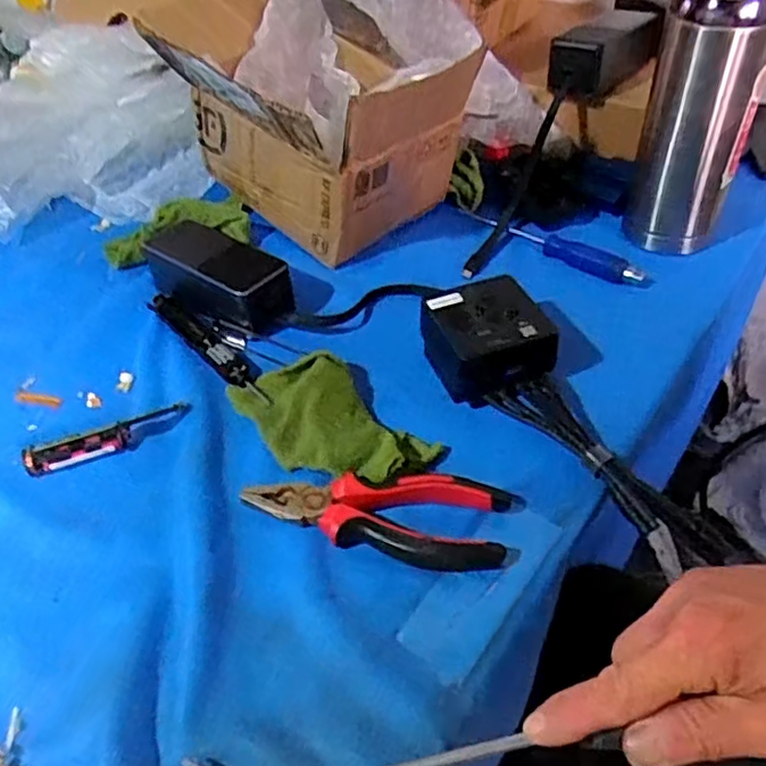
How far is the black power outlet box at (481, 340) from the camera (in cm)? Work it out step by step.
Edges: (429, 364), (543, 311)
Physical size parallel to the image plane ≈ 9.0 cm
Apparent size = √((543 − 429)² + (364 − 311)²) = 126 px
Focal length ≈ 680 px
Depth = focal length × physical size / apparent size = 680 × 9.0 / 126 = 48.6 cm
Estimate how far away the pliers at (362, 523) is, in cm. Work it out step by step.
Edges: (245, 503), (510, 550)
Physical size parallel to the image plane ≈ 15.8 cm
Apparent size = √((510 − 245)² + (550 − 503)²) = 269 px
Depth = focal length × physical size / apparent size = 680 × 15.8 / 269 = 39.9 cm
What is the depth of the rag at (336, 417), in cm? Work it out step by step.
Edges: (227, 389), (447, 453)
Physical size parallel to the image plane ≈ 15.6 cm
Apparent size = √((447 − 227)² + (453 − 389)²) = 229 px
Depth = focal length × physical size / apparent size = 680 × 15.6 / 229 = 46.3 cm
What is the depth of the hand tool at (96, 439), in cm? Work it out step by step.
Edges: (22, 458), (190, 408)
Physical size parallel to the image plane ≈ 11.9 cm
Apparent size = √((190 − 22)² + (458 − 408)²) = 175 px
Depth = focal length × physical size / apparent size = 680 × 11.9 / 175 = 46.2 cm
